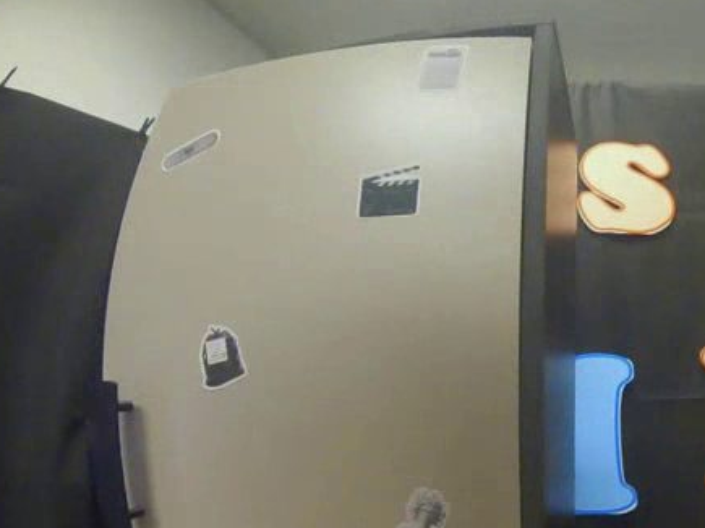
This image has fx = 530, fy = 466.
**Depth comparison between the surface at 443,49 and the surface at 700,149: which is farther? Format: JSON**
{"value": "surface at 700,149"}

**Is the surface at 602,188 or the surface at 626,434 the nearer one? Format: JSON**
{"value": "surface at 626,434"}

**Order the surface at 290,274 and the surface at 702,62 by distance to the camera: which is closest? Format: JSON**
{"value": "surface at 290,274"}

**what depth is the surface at 457,65 at
Answer in cm. Format: JSON**
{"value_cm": 41.2}

